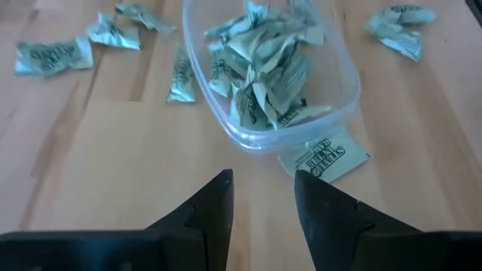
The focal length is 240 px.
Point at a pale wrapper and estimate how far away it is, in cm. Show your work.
Position in the image: (44, 59)
Edges: (52, 43), (55, 73)
Size in the image = sqrt((55 - 52)^2 + (73 - 43)^2) = 30 px
Real size ≈ 2.6 cm
Distance from the camera = focal length * real size / size in the image = 240 * 2.6 / 30 = 20.8 cm
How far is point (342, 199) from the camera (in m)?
0.076
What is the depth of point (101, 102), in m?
0.195
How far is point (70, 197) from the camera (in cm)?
16.2
